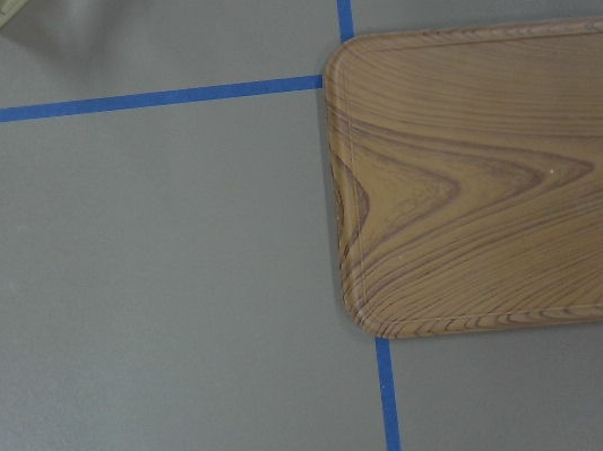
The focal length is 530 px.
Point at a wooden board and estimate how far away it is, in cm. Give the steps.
Position in the image: (476, 139)
Opposite edges: (472, 30), (495, 328)
Apparent size = sqrt((495 - 472)^2 + (328 - 30)^2) = 299 px
Real size: about 21.2 cm
Distance = focal length * real size / apparent size = 530 * 21.2 / 299 = 37.6 cm
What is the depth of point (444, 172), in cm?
37.1
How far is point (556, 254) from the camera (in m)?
0.370
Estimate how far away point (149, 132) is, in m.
0.384
